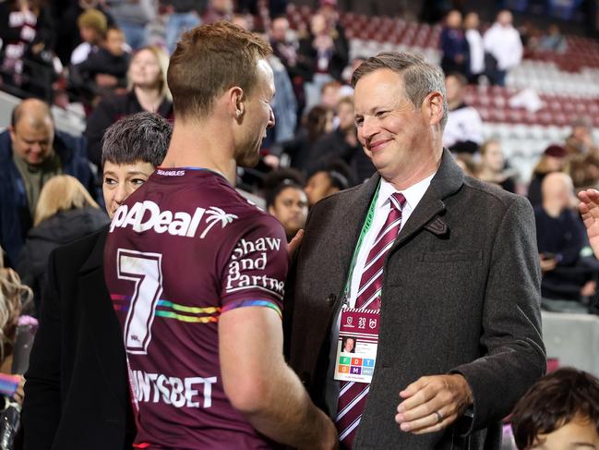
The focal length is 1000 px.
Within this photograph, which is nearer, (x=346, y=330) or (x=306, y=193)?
(x=346, y=330)

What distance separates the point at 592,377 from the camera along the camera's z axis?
2613 millimetres

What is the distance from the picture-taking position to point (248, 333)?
2004mm

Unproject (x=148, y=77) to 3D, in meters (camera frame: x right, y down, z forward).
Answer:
(-0.98, -0.96, 6.47)

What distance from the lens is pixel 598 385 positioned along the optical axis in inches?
102

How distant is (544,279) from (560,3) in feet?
73.0

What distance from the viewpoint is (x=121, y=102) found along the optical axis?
21.8ft

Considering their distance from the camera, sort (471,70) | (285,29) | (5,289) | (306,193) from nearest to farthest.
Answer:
(5,289) < (306,193) < (285,29) < (471,70)

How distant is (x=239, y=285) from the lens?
204cm

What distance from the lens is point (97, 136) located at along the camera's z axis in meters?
6.57

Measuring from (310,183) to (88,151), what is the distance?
161cm

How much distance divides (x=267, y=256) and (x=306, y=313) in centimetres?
66

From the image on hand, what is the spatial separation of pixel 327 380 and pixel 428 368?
29 centimetres

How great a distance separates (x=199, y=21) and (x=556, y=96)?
10336 mm

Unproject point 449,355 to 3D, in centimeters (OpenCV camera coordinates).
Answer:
(38, 33, 251)

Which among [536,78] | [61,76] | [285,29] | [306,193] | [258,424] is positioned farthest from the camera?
[536,78]

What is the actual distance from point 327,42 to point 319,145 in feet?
14.4

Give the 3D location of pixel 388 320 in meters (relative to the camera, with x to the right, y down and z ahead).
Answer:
(0.23, 0.24, 2.54)

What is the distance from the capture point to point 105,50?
9141 mm

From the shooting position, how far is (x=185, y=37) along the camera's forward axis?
2.24m

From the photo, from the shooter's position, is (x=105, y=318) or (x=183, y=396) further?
(x=105, y=318)

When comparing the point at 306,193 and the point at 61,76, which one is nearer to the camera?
the point at 306,193

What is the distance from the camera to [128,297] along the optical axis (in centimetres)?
221
